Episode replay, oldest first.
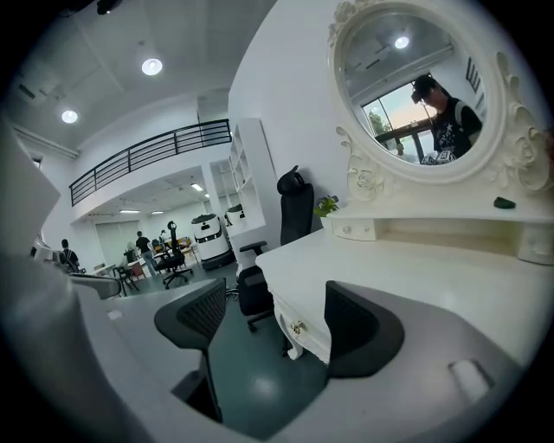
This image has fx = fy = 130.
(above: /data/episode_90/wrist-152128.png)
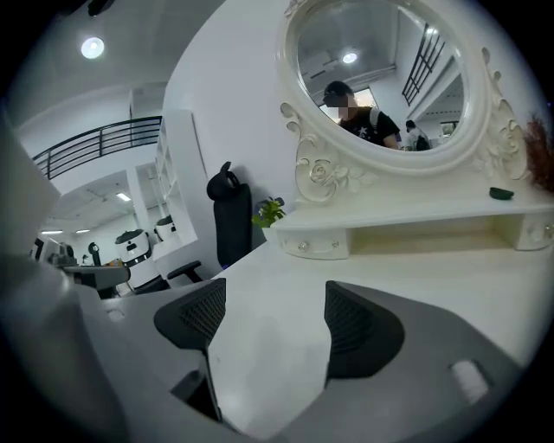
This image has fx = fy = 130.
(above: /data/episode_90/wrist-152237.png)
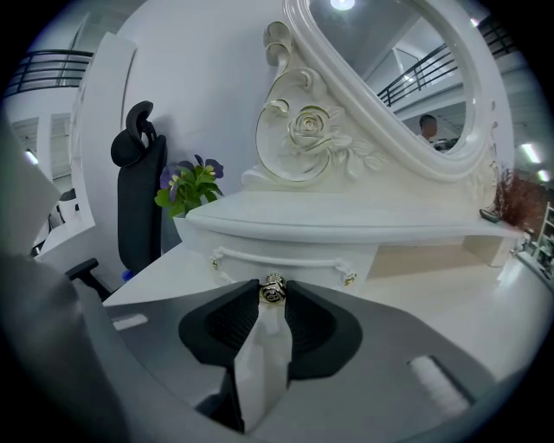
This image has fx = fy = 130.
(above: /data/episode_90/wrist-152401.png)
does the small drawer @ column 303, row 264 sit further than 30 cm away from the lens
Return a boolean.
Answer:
false
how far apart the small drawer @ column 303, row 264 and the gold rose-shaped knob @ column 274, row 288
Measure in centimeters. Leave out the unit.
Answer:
3
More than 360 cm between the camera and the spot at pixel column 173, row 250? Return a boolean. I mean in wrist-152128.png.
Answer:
false
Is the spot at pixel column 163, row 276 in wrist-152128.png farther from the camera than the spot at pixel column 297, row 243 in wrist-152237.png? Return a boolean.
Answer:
true
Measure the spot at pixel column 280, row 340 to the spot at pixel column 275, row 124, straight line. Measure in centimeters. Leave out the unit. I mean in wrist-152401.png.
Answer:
26
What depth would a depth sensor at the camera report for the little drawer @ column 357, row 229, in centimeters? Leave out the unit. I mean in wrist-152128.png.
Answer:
38
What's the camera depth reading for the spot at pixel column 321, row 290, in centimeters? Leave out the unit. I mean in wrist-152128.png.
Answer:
24
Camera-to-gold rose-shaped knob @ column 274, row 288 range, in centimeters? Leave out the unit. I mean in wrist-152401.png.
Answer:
10
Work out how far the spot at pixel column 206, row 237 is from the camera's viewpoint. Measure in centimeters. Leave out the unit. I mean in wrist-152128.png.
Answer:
231
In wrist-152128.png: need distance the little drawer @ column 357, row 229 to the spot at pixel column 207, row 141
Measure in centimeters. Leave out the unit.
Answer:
396
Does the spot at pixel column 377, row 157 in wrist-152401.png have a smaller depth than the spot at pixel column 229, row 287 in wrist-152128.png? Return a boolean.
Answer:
true
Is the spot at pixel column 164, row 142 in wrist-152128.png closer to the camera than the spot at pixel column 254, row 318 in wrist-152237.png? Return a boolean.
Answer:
false
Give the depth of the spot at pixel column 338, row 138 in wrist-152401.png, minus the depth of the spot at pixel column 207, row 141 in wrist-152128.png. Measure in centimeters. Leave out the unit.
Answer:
-283
